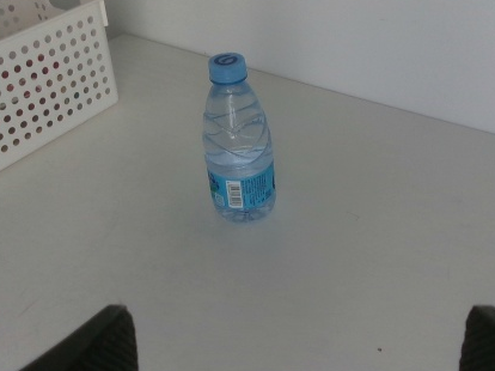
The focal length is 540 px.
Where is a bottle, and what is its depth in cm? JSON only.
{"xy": [236, 127], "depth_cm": 47.5}
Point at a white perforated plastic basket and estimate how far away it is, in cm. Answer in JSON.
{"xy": [1, 78], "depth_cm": 58.6}
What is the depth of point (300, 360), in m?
0.423
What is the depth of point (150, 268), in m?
0.508
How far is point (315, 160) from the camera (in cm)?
62.5
